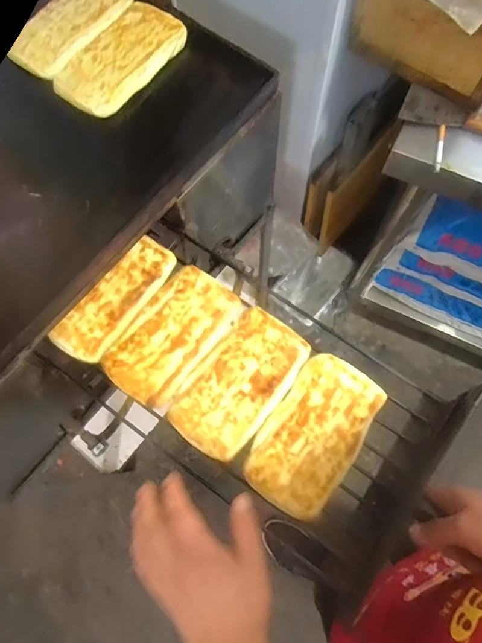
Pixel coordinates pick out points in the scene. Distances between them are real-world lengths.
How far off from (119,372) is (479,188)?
1.880ft

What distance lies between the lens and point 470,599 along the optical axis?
0.38 meters

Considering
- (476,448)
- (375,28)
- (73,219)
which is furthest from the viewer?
(476,448)

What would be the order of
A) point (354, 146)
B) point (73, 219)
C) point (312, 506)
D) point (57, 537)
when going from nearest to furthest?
point (312, 506) → point (73, 219) → point (354, 146) → point (57, 537)

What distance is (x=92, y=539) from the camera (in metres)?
1.20

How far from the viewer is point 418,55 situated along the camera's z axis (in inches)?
25.26

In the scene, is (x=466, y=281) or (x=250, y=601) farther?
(x=466, y=281)

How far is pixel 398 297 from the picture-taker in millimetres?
1216

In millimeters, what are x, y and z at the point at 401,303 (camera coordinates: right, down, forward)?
(464, -52, 1222)

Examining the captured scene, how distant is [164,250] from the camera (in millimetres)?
521

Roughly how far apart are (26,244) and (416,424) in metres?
0.50

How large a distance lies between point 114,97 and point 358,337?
3.482 feet

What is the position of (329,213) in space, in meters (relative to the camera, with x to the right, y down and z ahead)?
(0.229, -0.279, 1.086)

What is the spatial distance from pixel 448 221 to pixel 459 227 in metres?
0.03

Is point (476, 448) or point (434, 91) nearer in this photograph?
point (434, 91)

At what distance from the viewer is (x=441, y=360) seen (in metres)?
1.39

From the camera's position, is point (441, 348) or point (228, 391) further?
point (441, 348)

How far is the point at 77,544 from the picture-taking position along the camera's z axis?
1183mm

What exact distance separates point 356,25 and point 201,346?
23.67 inches

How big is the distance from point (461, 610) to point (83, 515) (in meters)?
1.09

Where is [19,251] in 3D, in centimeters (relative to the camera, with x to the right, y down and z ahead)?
(-26.0, -8.2, 48.9)

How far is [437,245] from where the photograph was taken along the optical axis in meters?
0.92

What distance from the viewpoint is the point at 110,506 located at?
1.23 m
